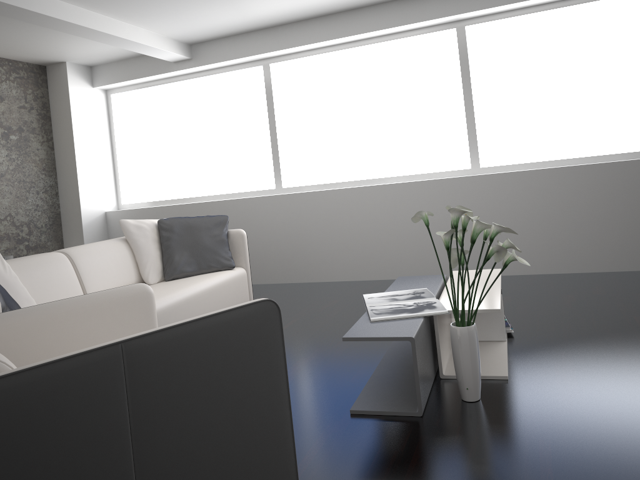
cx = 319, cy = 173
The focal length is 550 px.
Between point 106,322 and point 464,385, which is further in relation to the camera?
point 464,385

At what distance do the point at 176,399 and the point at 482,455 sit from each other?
1.10m

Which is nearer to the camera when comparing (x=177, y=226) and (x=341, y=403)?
(x=341, y=403)

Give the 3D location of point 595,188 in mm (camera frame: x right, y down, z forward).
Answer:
(2207, 116, 4402)

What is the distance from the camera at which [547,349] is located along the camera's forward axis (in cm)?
277

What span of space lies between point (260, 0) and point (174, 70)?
5.34ft

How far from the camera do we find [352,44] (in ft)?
17.4

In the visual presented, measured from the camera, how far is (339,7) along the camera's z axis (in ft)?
16.3

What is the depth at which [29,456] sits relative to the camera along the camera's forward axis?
106 centimetres

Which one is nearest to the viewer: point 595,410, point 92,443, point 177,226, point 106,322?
point 92,443

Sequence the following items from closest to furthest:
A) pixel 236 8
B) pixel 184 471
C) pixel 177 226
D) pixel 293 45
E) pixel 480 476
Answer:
pixel 184 471, pixel 480 476, pixel 177 226, pixel 236 8, pixel 293 45

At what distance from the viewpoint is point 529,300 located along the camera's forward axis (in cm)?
375

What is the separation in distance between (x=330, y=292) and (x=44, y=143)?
3452mm

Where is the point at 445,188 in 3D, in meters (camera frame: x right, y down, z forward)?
(1.10, 0.13, 4.82)

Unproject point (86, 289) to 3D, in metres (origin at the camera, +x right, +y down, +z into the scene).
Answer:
(-1.43, 0.70, 3.37)

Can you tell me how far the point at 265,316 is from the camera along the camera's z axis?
150cm

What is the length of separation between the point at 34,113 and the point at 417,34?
157 inches

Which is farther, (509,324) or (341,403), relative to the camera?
(509,324)

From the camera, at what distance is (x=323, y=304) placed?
4315 mm

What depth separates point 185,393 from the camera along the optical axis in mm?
1306

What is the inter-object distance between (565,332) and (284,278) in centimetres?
292

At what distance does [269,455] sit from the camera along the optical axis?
1.46 meters

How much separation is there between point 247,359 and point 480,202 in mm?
3644
